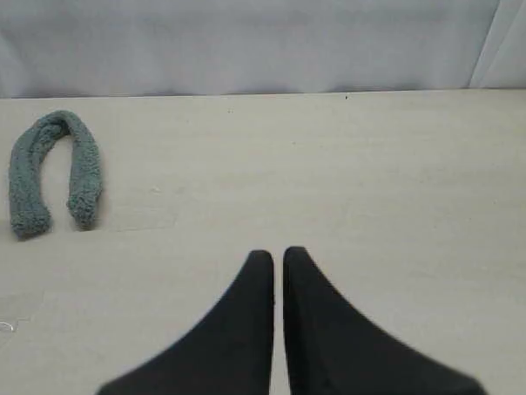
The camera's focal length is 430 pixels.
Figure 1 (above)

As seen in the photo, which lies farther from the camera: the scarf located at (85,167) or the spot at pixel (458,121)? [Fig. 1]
the spot at pixel (458,121)
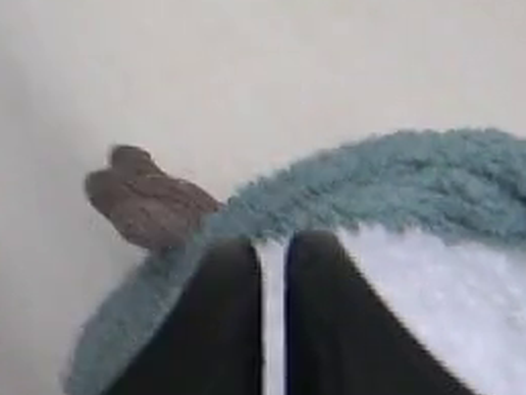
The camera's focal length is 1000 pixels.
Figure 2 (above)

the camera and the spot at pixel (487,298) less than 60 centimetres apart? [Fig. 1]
yes
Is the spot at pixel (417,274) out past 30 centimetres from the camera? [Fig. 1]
yes
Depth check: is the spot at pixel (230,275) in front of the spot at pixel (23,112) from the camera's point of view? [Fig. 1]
yes
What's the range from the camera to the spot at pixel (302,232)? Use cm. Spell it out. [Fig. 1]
forty-three centimetres
